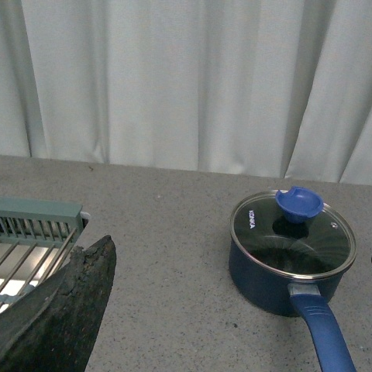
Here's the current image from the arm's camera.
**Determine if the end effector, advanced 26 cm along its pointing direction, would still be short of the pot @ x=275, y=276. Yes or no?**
no

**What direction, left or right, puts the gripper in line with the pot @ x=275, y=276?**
Right!

